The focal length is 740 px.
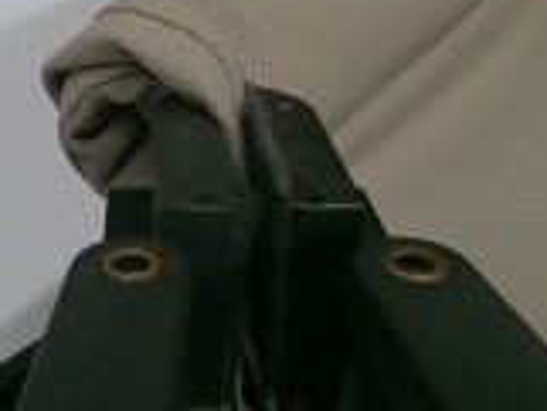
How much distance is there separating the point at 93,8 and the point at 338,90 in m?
0.119

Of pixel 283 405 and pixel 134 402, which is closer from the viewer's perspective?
pixel 134 402

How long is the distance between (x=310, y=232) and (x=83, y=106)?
46 millimetres

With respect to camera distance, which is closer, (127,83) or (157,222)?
(157,222)

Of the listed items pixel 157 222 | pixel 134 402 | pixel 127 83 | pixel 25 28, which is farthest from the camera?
pixel 25 28

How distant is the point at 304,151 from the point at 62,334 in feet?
0.129

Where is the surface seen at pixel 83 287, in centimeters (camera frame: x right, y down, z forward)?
(-1.8, 0.8, 6.9)

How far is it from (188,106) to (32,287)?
0.090 meters

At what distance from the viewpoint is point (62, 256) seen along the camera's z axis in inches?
7.01

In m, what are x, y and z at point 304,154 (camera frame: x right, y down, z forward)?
(0.003, -0.006, 0.090)

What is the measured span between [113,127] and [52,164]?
8.3 cm

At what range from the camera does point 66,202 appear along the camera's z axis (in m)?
0.185

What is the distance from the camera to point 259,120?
3.82 inches

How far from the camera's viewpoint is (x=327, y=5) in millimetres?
131

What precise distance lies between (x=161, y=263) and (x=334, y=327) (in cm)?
2.2

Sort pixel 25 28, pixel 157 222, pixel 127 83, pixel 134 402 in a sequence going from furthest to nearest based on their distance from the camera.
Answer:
pixel 25 28
pixel 127 83
pixel 157 222
pixel 134 402

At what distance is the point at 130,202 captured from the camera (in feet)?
0.292

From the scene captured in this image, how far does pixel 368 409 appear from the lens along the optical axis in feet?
0.255

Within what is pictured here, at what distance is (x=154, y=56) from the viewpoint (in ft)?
0.324

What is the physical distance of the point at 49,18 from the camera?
21.1 cm

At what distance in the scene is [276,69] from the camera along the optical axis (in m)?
0.115

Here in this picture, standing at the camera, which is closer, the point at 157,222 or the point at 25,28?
the point at 157,222

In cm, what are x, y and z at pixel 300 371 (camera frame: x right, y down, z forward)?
(0.3, 1.9, 8.7)
